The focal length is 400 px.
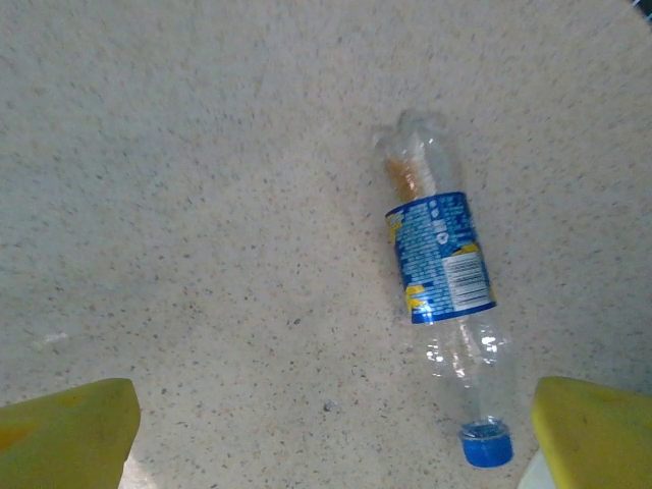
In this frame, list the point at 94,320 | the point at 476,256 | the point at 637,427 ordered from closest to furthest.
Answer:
the point at 637,427
the point at 476,256
the point at 94,320

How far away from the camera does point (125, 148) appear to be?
1.005 ft

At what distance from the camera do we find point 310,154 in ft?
1.030

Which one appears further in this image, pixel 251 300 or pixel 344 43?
pixel 344 43

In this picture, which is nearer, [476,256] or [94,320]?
[476,256]

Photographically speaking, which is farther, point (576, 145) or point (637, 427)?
point (576, 145)

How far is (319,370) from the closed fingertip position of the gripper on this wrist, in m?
0.202

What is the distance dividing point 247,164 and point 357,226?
3.86 inches

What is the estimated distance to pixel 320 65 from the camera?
32.7 centimetres

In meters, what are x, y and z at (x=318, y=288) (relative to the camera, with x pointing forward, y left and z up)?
(0.297, 0.007, -0.030)

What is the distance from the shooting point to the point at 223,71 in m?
0.321

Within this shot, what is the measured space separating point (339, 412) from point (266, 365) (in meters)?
0.062

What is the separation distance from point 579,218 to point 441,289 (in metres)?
0.159

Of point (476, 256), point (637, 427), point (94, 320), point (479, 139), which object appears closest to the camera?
point (637, 427)

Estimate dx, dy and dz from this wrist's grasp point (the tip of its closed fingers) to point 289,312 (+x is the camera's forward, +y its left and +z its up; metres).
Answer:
(0.200, 0.029, -0.012)

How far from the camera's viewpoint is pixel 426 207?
0.250 meters

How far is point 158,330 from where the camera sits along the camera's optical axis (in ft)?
0.937

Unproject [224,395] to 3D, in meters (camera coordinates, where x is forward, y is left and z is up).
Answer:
(0.281, 0.073, -0.104)

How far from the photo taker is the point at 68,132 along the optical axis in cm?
30.6

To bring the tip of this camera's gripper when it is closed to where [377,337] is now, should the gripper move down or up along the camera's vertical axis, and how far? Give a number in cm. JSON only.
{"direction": "down", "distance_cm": 3.1}

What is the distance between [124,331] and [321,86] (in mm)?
241

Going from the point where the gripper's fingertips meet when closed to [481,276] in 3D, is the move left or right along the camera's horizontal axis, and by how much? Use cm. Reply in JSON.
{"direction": "right", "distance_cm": 9.5}

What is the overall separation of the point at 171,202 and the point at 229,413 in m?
0.160

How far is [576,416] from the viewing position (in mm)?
78

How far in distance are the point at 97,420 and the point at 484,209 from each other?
0.978ft

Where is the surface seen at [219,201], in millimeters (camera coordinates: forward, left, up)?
(304, 82, 36)

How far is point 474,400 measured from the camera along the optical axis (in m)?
0.251
